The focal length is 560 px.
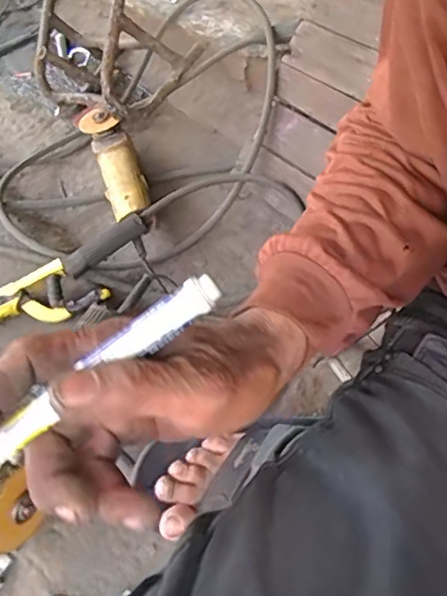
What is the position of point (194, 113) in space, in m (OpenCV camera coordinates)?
(-0.053, -0.345, 1.004)

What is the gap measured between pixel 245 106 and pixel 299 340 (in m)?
0.764

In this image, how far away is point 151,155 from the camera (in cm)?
98.1

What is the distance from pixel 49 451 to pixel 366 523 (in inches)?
5.66

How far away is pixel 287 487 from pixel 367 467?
0.041 m

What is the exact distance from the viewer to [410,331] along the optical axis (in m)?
0.359

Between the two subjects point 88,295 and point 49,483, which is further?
point 88,295

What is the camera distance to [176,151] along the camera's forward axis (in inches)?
38.52

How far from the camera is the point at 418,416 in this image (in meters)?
0.306

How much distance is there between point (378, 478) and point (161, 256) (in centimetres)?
61.5

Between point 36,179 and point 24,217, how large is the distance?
0.150 m

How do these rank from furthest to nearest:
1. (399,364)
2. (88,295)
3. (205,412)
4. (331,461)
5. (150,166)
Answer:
1. (150,166)
2. (88,295)
3. (399,364)
4. (331,461)
5. (205,412)

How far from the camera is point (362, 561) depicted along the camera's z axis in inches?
10.30

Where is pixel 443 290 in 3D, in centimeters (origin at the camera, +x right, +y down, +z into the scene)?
(15.2, -0.6, 38.3)

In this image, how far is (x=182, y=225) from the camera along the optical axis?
2.879 feet

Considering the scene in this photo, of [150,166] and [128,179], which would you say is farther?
[150,166]

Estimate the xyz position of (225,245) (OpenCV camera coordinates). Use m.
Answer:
(0.004, -0.082, 0.850)

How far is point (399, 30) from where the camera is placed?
28.8 cm

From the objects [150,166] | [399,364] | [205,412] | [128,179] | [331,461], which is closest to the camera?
[205,412]

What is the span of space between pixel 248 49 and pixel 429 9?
2.304 ft

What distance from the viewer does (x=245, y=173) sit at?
2.723 ft

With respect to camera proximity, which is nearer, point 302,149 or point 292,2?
point 302,149

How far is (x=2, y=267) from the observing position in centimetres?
84.3
